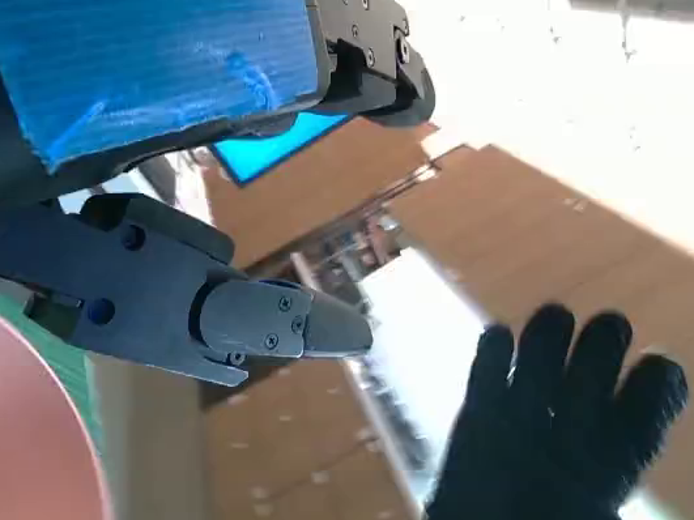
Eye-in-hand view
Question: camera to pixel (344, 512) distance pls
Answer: 228.8 centimetres

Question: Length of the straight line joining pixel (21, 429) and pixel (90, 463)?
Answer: 4.5 centimetres

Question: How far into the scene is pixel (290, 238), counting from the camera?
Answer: 362.7 centimetres

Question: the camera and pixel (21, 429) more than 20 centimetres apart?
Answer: yep

